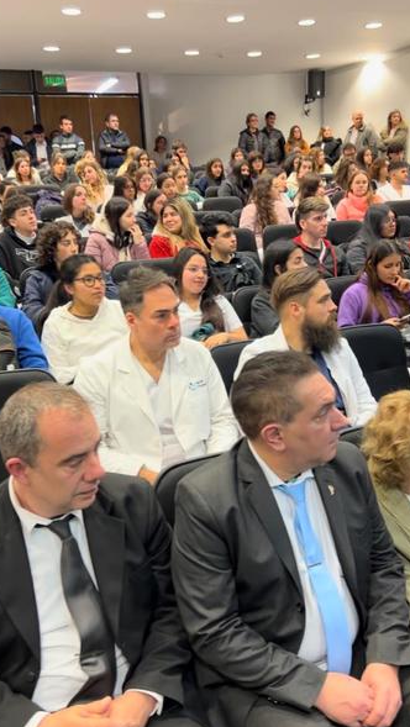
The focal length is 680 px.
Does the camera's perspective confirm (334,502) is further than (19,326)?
No

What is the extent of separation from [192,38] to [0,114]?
481cm

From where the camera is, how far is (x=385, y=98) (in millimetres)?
12803

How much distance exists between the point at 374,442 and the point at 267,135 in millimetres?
11446

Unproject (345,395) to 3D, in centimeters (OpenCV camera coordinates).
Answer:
(51, 12, 244)

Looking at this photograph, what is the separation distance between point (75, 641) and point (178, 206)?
154 inches

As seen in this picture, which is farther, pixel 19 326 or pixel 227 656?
pixel 19 326

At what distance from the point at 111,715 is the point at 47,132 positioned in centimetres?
1324

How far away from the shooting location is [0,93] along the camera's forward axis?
41.2ft

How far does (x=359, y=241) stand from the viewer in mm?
4496

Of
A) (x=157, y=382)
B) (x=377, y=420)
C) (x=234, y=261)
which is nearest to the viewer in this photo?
(x=377, y=420)

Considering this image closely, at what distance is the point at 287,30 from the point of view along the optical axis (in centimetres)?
936

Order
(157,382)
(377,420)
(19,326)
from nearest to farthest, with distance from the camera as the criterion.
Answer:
(377,420) < (157,382) < (19,326)

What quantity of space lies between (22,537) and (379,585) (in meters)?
0.80

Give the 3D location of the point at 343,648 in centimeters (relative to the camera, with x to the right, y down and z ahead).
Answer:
(30, 61, 143)

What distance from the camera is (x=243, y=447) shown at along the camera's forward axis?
151cm

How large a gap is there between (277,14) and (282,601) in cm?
837

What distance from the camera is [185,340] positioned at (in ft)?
7.84

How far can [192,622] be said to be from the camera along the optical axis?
139cm

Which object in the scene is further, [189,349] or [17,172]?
[17,172]

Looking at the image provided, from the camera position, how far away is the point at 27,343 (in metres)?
2.81

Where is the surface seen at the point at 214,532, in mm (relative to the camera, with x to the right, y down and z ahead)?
(19, 352, 1398)

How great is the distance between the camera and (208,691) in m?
1.44
